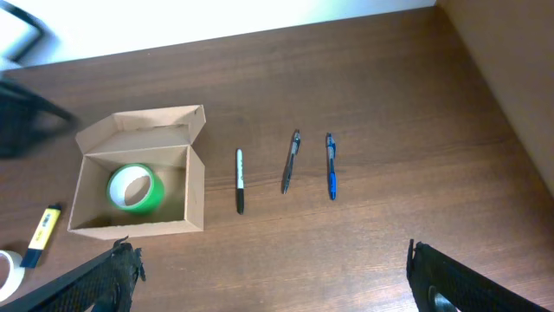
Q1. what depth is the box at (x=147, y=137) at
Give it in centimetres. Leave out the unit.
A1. 54.5

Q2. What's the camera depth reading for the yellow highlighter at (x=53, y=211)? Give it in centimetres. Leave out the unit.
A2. 54.3

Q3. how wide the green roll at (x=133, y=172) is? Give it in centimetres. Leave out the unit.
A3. 10.2

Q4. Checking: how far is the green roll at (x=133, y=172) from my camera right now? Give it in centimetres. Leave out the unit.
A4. 54.4

